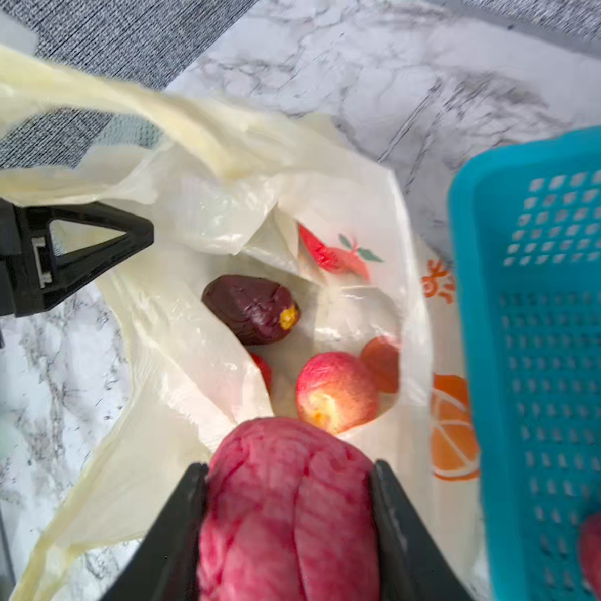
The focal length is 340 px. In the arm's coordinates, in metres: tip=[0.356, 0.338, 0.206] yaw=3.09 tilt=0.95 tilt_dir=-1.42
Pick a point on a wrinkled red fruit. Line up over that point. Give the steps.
Wrinkled red fruit: pixel (288, 536)
Spot straight below the gripper: (289, 492)
Gap right in the picture ≈ 0.004 m
Gap up in the picture ≈ -0.007 m
Picture right, in the arm's axes = (cos(yaw), sin(yaw)) = (cos(3.09), sin(3.09)) = (-0.999, 0.052)
Picture up, in the arm's axes = (-sin(yaw), cos(yaw)) = (-0.052, -0.999)
Move = gap right * picture right + gap up * picture up = 0.004 * (-0.999, 0.052) + (-0.007) * (-0.052, -0.999) = (-0.004, 0.007) m
Goal = tip + move = (0.356, 0.338) + (-0.004, 0.007) = (0.352, 0.345) m
Length of the move = sqrt((-0.004)^2 + 0.007^2) = 0.008 m
Lined up before moving (within 0.02 m)? 0.008 < 0.02, so yes
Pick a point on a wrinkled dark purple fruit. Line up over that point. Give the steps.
Wrinkled dark purple fruit: pixel (254, 306)
Spot straight below the gripper: (289, 492)
Gap right in the picture ≈ -0.064 m
Gap up in the picture ≈ 0.118 m
Picture right, in the arm's axes = (cos(yaw), sin(yaw)) = (cos(3.09), sin(3.09)) = (-0.999, 0.052)
Picture up, in the arm's axes = (-sin(yaw), cos(yaw)) = (-0.052, -0.999)
Move = gap right * picture right + gap up * picture up = -0.064 * (-0.999, 0.052) + 0.118 * (-0.052, -0.999) = (0.058, -0.121) m
Goal = tip + move = (0.356, 0.338) + (0.058, -0.121) = (0.414, 0.217) m
Length of the move = sqrt(0.058^2 + (-0.121)^2) = 0.134 m
Lined up before moving (within 0.02 m)? 0.134 >= 0.02, so no
